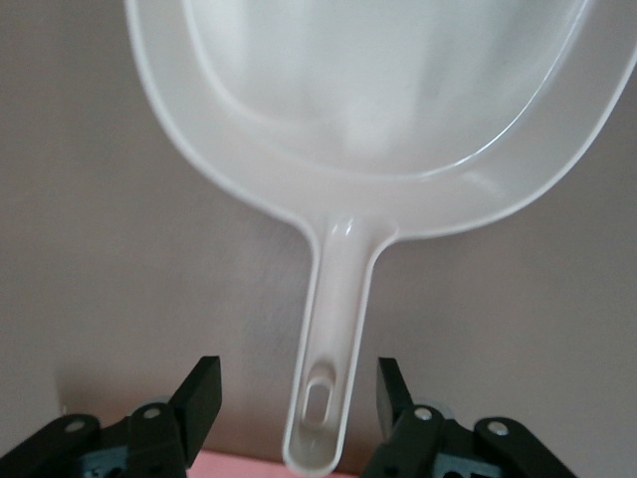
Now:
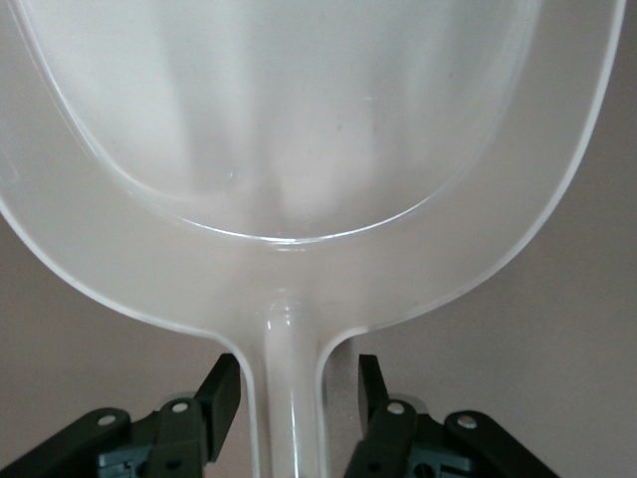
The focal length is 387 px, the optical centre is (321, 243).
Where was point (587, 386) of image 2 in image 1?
[554, 340]
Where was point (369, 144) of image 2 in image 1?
[433, 102]
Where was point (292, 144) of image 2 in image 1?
[372, 90]
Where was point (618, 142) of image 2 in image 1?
[618, 139]
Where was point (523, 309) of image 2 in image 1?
[518, 265]
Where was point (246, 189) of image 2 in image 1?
[327, 120]
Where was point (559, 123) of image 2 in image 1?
[584, 107]
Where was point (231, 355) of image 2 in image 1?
[300, 244]
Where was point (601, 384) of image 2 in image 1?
[565, 340]
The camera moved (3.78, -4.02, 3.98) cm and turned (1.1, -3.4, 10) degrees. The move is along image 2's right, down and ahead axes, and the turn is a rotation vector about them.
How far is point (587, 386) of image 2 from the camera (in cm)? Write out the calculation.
Match in image 1: (554, 340)
Lens distortion: small
Without the rotation = (554, 340) rotated by (-1.1, 3.4, -10) degrees = (602, 306)
Disparity in y = 306 - 386 = -80 px
Pixels from centre = 306 - 243 = 63 px
Depth = (focal length * move down - pixels from centre * move ahead) / disparity = (387 * (-4.02) - 63 * 3.98) / (-80) = (-1555.74 - 250.74) / (-80) = -1806.48 / (-80) = 22.6 cm
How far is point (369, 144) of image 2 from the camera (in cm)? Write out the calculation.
Match in image 1: (433, 102)
Lens distortion: small
Without the rotation = (433, 102) rotated by (-1.1, 3.4, -10) degrees = (431, 89)
Disparity in x = 431 - 369 = 62 px
Pixels from centre = 431 - 321 = 110 px
Depth = (focal length * move right - pixels from centre * move ahead) / disparity = (387 * 3.78 - 110 * 3.98) / 62 = (1462.86 - 437.8) / 62 = 1025.06 / 62 = 16.5 cm
